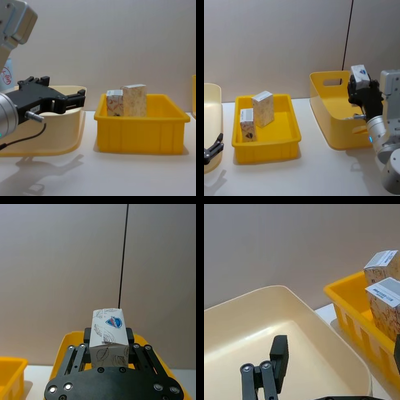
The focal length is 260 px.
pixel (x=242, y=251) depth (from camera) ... 44.6 cm.
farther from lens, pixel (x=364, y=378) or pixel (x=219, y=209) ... Pixel (x=219, y=209).
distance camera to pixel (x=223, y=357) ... 45.8 cm.
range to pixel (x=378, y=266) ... 33.6 cm.
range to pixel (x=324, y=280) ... 50.4 cm.
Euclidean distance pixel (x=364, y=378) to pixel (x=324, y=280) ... 29.5 cm.
